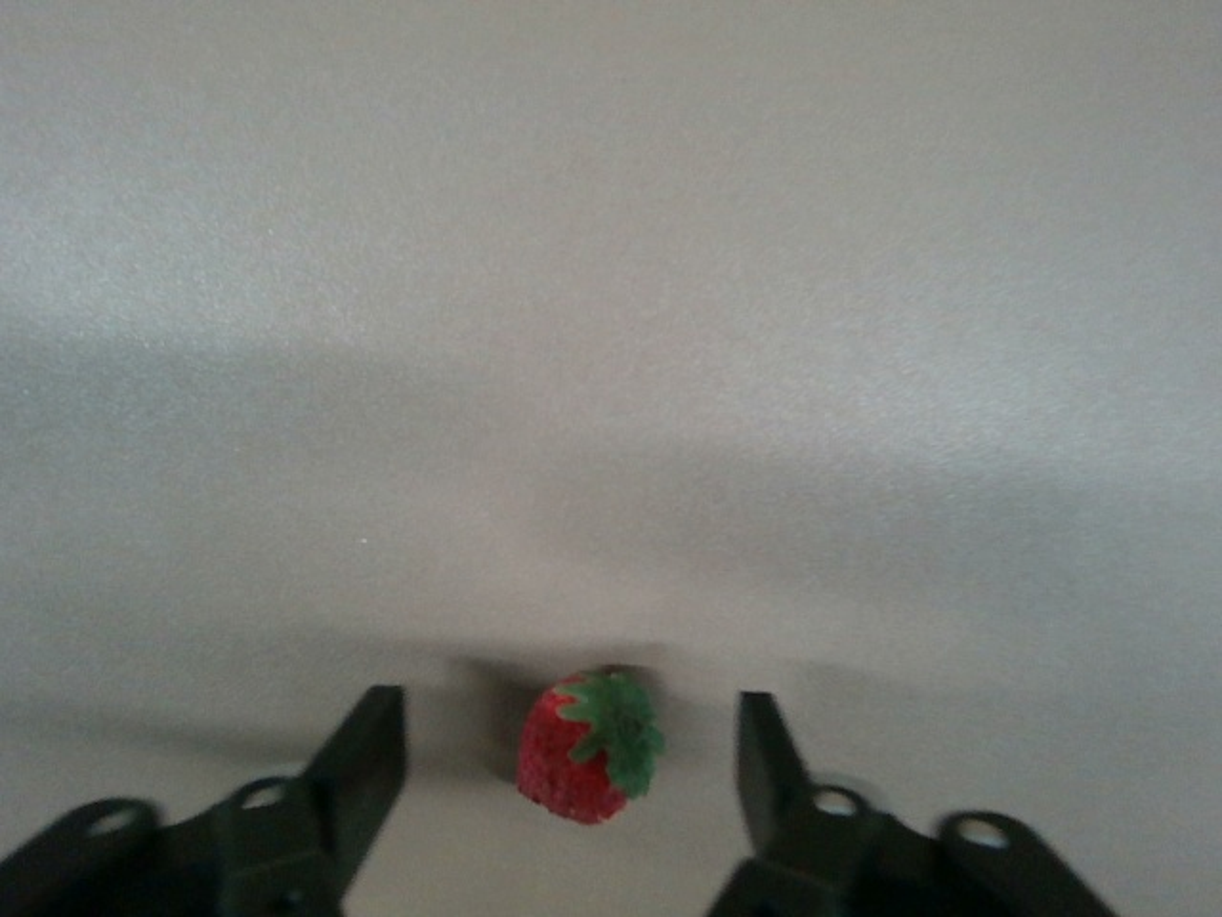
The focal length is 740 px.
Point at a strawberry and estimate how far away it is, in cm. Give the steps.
Location: (592, 740)
Edges: (564, 817), (616, 673)
Span in pixels = √((616 − 564)² + (817 − 673)²) = 153 px
True span ≈ 3.2 cm
Distance from the camera = focal length × true span / span in pixels = 740 × 3.2 / 153 = 15.5 cm
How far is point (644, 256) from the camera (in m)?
0.170
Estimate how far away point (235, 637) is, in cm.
17.2
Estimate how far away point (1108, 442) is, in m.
0.181
